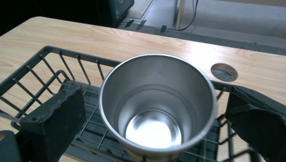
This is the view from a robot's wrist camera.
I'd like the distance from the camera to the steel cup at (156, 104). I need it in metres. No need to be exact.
approx. 0.15 metres
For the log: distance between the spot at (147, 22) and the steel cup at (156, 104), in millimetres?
approx. 1648 millimetres
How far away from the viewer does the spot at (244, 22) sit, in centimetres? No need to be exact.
approx. 160 centimetres
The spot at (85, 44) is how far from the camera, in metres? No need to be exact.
approx. 0.35 metres
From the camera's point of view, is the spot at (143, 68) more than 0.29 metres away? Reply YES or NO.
NO
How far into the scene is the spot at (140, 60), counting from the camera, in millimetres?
approx. 127 millimetres
